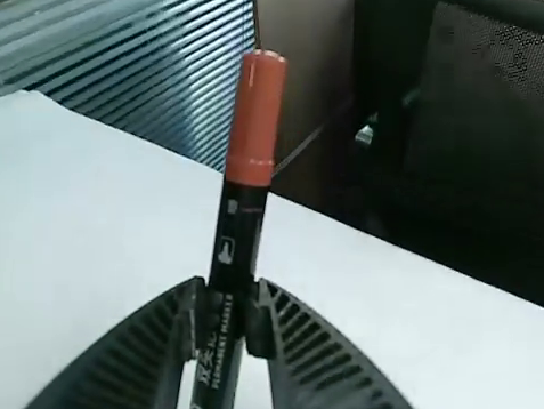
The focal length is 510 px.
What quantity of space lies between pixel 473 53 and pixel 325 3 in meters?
0.595

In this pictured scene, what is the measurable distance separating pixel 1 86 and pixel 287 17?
594 millimetres

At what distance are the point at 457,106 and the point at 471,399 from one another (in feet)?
1.341

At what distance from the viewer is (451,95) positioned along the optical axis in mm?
683

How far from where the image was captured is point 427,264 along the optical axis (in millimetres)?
504

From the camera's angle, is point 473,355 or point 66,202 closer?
point 473,355

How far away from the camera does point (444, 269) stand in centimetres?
50.0

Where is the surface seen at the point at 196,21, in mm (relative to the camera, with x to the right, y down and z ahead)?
(-143, -348, 997)

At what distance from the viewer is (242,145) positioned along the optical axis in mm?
130

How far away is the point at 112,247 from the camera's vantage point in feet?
1.742

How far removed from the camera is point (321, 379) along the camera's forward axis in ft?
0.326

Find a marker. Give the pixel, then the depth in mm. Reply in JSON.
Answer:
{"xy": [236, 250], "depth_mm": 135}

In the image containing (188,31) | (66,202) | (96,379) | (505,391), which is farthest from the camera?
(188,31)

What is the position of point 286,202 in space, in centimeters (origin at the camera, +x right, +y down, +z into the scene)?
(1.7, -0.2, 57.9)

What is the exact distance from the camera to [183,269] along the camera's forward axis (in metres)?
0.507

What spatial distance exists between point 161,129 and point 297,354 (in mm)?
945

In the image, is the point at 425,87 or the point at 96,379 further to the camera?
the point at 425,87

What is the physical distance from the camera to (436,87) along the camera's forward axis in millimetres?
694
